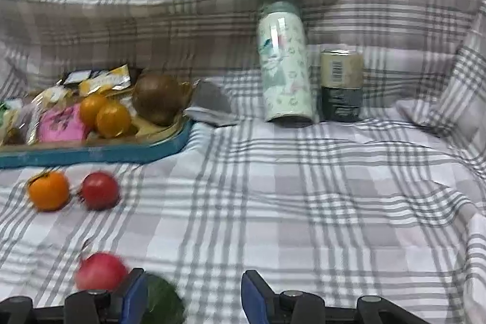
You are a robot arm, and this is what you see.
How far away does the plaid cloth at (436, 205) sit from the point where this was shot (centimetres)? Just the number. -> 27.8
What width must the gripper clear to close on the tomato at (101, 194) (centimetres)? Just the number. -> 3.7
